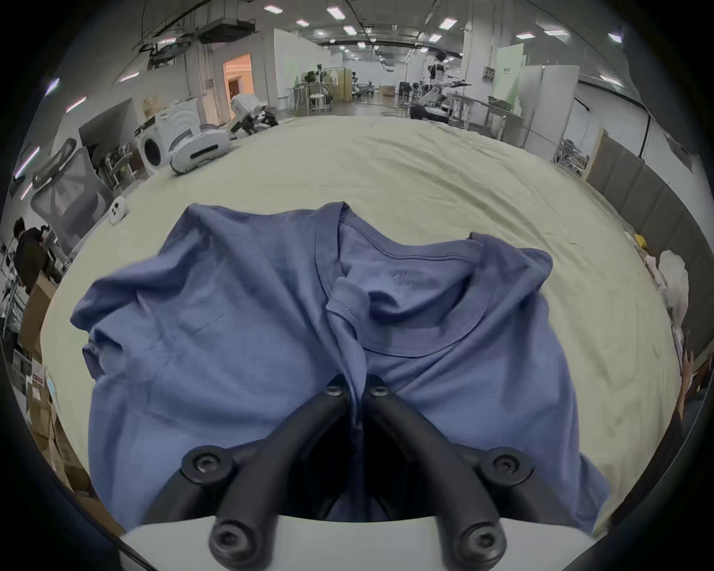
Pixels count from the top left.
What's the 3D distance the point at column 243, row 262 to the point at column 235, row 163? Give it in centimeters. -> The straight-line distance between the point at column 243, row 262 and the point at column 235, row 163 is 34.2 cm.
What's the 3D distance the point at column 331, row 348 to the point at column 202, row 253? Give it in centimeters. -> The straight-line distance between the point at column 331, row 348 and the point at column 202, row 253 is 15.4 cm.
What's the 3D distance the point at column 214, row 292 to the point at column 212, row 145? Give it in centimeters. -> The straight-line distance between the point at column 214, row 292 and the point at column 212, row 145 is 47.9 cm.
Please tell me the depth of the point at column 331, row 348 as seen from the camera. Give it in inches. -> Relative to the camera, the point at column 331, row 348 sits at a depth of 4.4 in.
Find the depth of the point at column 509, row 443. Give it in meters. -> In camera coordinates, the point at column 509, row 443 has a depth of 0.076 m.
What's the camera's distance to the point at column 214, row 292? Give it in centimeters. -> From the lens, the point at column 214, row 292 is about 14.1 cm away.
